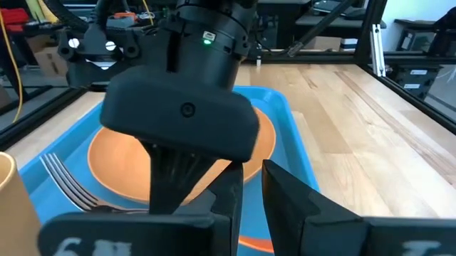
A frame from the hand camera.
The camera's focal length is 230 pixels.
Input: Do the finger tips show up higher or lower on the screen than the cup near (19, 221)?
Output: higher
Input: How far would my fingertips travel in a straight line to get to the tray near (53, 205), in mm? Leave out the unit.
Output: 271
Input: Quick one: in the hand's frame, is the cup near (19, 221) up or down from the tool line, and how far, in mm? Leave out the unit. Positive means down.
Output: 57
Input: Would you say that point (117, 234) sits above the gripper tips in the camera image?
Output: no
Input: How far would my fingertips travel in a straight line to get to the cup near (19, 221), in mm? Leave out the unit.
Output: 168
